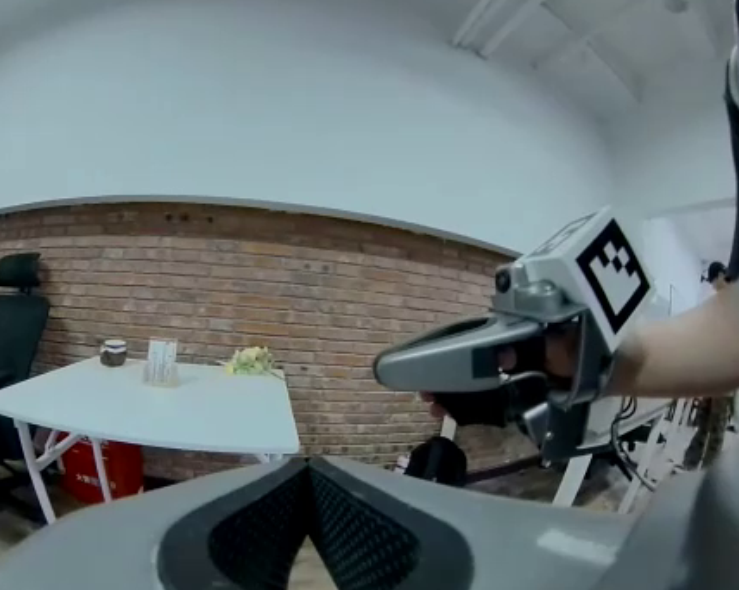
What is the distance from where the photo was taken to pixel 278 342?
1.090 metres

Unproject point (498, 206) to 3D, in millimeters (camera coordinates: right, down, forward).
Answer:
(697, -482, 1379)

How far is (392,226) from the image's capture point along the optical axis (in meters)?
1.233

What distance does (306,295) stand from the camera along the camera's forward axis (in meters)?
1.144

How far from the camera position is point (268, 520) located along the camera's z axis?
0.220ft

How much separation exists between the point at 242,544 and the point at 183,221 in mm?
1270

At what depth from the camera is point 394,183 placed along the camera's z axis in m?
1.170

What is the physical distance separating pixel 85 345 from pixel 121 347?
0.437 m

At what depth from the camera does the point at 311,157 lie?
3.439 feet

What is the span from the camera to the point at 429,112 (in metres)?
1.273

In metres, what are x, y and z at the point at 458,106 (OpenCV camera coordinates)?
(0.532, -1.064, 1.350)

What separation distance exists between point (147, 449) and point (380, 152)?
1.820 m

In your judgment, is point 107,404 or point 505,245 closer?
point 107,404

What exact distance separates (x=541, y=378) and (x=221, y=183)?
1146 mm

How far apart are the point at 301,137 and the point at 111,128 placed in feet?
2.923

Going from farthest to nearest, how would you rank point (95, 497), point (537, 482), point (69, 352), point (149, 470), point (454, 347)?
point (537, 482) → point (149, 470) → point (69, 352) → point (95, 497) → point (454, 347)

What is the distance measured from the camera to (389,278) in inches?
50.68

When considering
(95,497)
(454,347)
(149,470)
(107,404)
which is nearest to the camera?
(454,347)

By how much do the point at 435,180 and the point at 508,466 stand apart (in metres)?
1.885

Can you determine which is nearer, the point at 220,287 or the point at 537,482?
the point at 220,287

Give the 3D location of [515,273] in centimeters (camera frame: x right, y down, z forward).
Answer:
(10.9, -1.8, 19.1)

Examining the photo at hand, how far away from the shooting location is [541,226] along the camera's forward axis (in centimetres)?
150.4

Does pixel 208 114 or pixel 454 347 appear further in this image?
pixel 208 114
